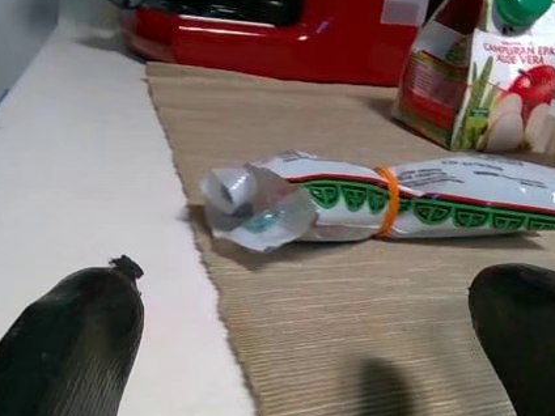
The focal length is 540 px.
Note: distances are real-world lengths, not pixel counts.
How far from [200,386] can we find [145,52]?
1.220 ft

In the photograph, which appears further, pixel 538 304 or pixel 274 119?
pixel 274 119

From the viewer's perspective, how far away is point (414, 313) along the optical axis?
16.4 cm

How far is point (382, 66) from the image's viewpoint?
1.531ft

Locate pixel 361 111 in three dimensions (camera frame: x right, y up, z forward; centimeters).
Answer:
(5.9, 6.7, 38.2)

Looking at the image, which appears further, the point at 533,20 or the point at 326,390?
the point at 533,20

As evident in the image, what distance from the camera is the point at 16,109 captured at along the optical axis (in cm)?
29.3

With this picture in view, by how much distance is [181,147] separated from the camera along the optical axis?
0.880ft

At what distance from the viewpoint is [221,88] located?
1.267 ft

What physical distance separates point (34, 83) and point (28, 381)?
12.82 inches

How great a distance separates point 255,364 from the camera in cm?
13.4

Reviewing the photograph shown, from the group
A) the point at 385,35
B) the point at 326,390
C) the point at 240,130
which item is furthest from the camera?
the point at 385,35

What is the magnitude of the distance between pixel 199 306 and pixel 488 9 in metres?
0.258

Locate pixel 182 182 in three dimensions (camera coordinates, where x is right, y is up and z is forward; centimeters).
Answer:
(-4.1, 1.1, 23.2)

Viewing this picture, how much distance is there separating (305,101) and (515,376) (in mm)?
313

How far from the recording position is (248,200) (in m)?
0.172

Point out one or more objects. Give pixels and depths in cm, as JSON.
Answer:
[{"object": "packet", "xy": [397, 195], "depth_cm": 19.2}]

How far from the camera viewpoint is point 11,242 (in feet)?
0.559
